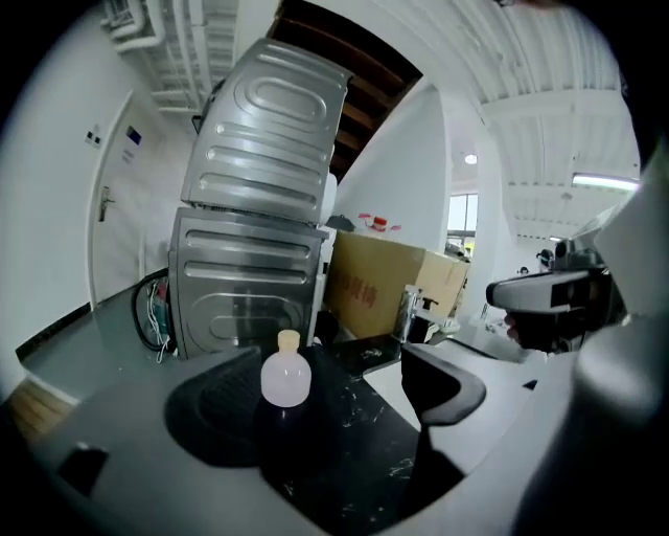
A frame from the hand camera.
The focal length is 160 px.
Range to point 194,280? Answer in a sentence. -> The depth is 39.8 centimetres.
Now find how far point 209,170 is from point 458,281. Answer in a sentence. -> It's about 110.5 centimetres.
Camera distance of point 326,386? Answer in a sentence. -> Its depth is about 23.7 centimetres.
